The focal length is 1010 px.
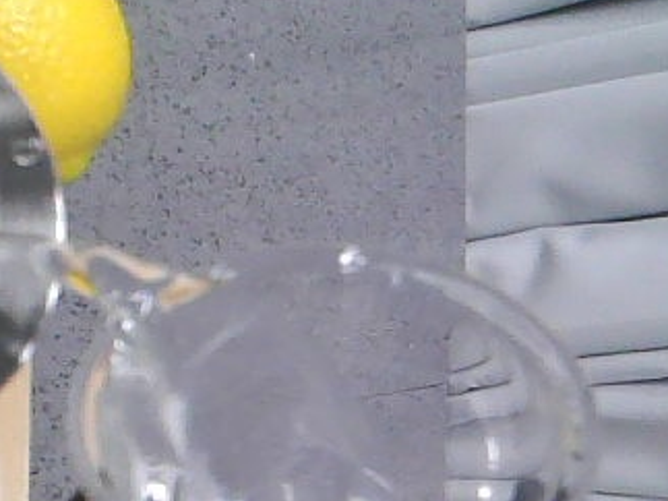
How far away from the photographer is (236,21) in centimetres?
43.0

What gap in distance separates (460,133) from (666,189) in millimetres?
120

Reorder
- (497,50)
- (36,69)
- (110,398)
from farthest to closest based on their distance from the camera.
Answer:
(497,50) → (36,69) → (110,398)

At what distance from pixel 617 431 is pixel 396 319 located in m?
0.46

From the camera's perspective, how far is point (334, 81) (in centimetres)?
48.7

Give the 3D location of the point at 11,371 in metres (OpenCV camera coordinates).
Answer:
(-0.037, 0.014, 0.115)

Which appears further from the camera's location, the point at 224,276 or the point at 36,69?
the point at 36,69

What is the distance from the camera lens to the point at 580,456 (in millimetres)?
99

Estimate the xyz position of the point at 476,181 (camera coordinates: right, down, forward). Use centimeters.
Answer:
(8.3, -4.0, 59.2)

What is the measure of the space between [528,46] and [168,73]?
0.26 meters

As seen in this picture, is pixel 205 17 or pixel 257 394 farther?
pixel 205 17

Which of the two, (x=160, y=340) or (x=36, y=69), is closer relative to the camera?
(x=160, y=340)

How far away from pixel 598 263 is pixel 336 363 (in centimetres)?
45.8

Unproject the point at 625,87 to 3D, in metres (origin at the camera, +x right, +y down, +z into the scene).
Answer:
(0.152, -0.085, 0.534)

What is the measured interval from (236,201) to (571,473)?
0.34 metres

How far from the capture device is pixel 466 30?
59.9 cm

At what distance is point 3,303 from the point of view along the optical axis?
0.12m

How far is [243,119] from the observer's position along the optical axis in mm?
432

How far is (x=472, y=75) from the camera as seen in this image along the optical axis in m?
0.60

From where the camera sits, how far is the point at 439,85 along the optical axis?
57.2cm

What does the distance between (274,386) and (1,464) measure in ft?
0.72

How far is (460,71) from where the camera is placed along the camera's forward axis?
1.937 feet

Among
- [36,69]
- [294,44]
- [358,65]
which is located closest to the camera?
[36,69]
